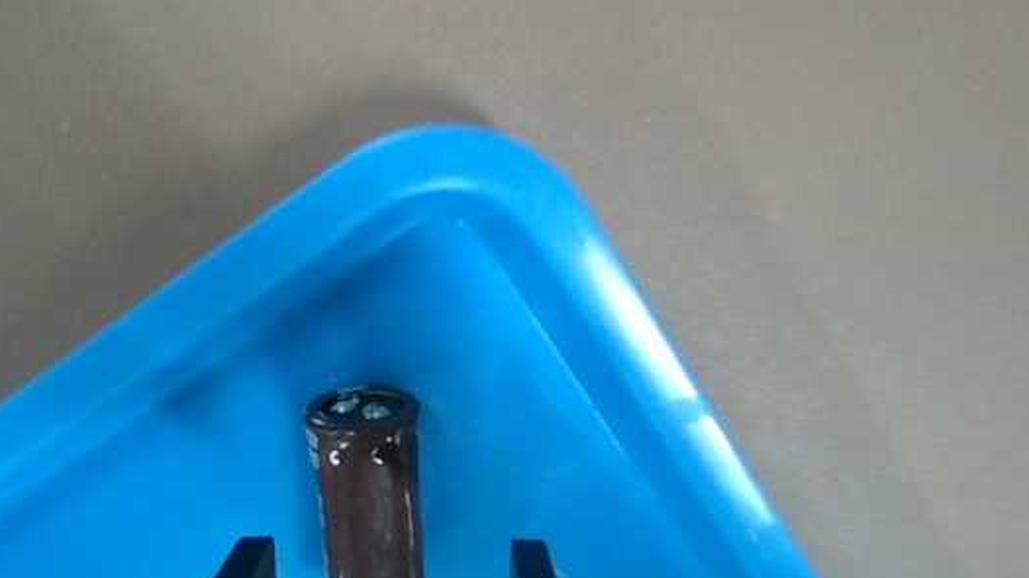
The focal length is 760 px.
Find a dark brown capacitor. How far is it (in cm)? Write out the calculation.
Location: (369, 512)
Edge pixels: (321, 517), (419, 514)
Apparent size = √((419 − 321)² + (517 − 514)²) = 98 px
True size ≈ 2.4 cm
Distance = focal length × true size ÷ apparent size = 760 × 2.4 ÷ 98 = 18.6 cm
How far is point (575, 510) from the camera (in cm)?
21.8
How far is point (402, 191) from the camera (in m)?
0.16
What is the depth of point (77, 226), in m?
0.19
